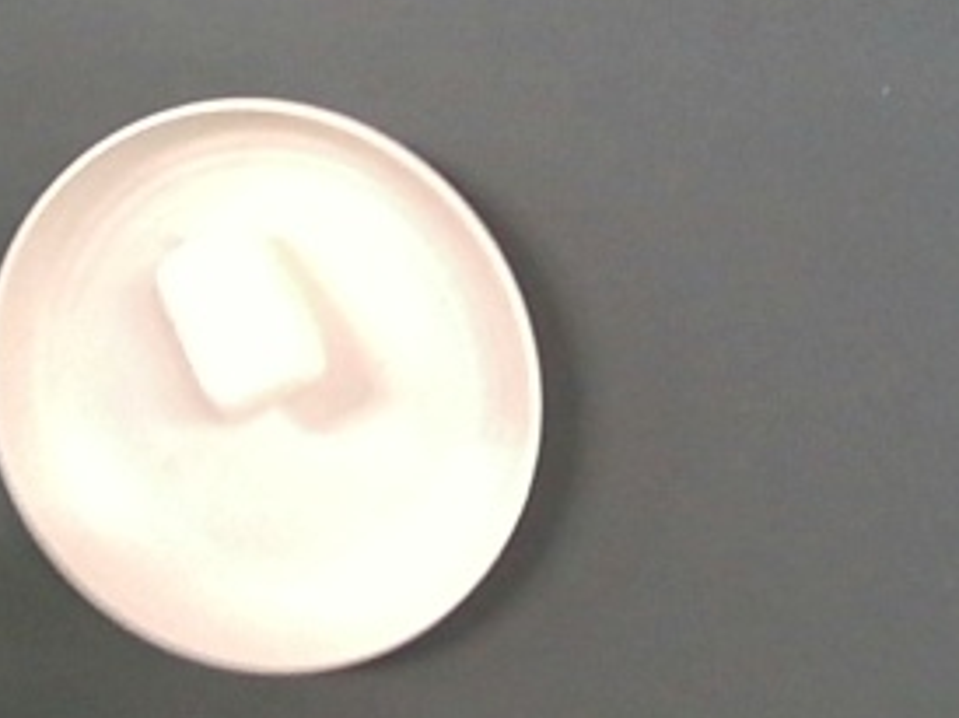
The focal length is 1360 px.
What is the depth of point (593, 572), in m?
0.477
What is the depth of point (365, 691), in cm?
50.4
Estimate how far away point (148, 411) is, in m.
0.484
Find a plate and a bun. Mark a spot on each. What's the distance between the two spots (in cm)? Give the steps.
Plate: pixel (344, 558), depth ≈ 47.7 cm
Bun: pixel (239, 320), depth ≈ 43.1 cm
Difference across the image ≈ 8.5 cm
Depth difference = 47.7 - 43.1 = 4.6 cm
Straight-line distance = √(difference across the image² + depth difference²) = √(8.5² + 4.6²) = 9.7 cm
